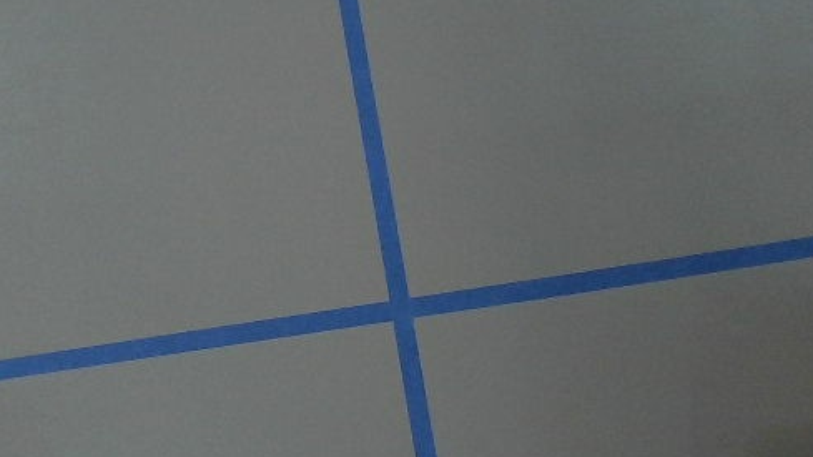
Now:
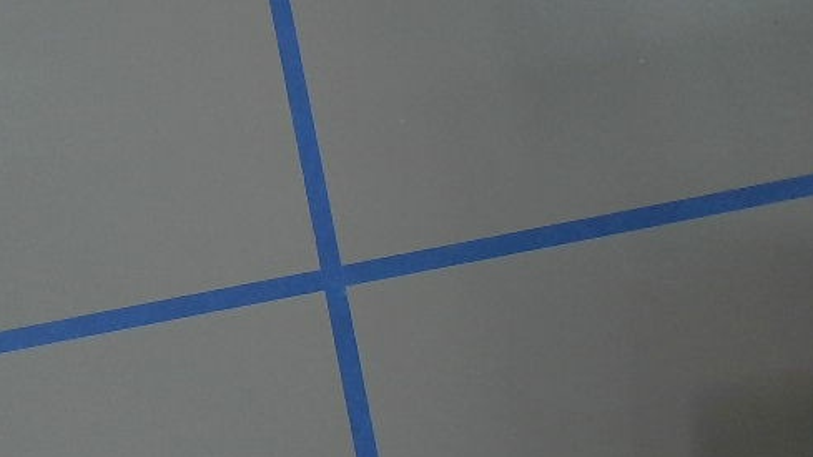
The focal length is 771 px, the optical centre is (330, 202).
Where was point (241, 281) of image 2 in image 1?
[314, 309]
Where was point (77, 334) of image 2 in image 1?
[159, 353]
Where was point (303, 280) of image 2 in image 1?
[372, 310]
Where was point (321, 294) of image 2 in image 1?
[390, 325]
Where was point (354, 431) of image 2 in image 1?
[418, 456]
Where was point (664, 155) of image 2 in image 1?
[727, 202]
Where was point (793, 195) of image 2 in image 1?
out of view
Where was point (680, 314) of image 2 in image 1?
[738, 358]
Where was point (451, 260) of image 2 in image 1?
[515, 296]
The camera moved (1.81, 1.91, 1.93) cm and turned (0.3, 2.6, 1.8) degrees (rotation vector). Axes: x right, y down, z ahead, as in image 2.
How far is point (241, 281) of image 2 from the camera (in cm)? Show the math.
In image 1: (314, 309)
Lens distortion: small
Corrected for the turn = (314, 309) rotated by (-0.3, -2.6, -1.8) degrees = (282, 314)
Parallax in x = 282 - 241 = 41 px
Pixels from centre = 282 - 330 = -48 px
Depth = (focal length × move right - pixels from centre × move ahead) / parallax = (771 × 1.81 - (-48) × 1.93) / 41 = (1395.51 - (-92.64)) / 41 = 1488.15 / 41 = 36.3 cm
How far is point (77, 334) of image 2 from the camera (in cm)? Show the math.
In image 1: (159, 353)
Lens distortion: small
Corrected for the turn = (159, 353) rotated by (-0.3, -2.6, -1.8) degrees = (127, 365)
Parallax in x = 127 - 77 = 50 px
Pixels from centre = 127 - 330 = -203 px
Depth = (focal length × move right - pixels from centre × move ahead) / parallax = (771 × 1.81 - (-203) × 1.93) / 50 = (1395.51 - (-391.79)) / 50 = 1787.3 / 50 = 35.7 cm
